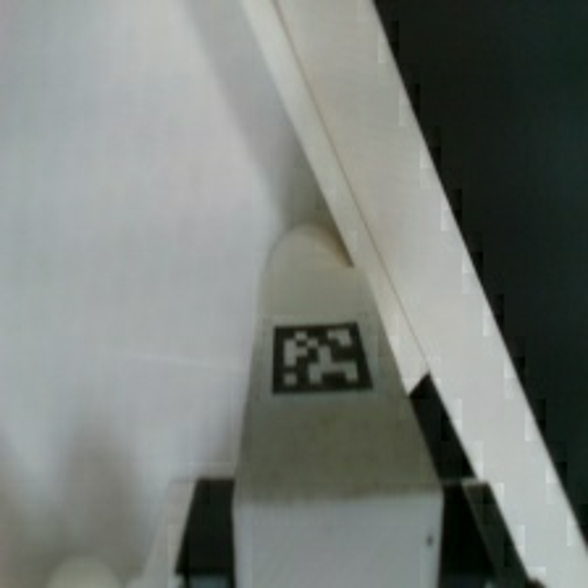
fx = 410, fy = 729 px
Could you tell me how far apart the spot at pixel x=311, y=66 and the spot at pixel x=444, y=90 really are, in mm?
56
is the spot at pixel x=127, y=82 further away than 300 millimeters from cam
no
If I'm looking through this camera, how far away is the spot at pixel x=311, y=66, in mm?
115
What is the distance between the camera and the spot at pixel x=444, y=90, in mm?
144
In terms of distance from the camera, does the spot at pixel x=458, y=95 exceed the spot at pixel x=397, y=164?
yes
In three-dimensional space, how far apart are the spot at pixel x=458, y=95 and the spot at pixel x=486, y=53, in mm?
12
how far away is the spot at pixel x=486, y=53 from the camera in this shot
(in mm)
143
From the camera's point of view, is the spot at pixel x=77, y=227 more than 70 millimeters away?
yes
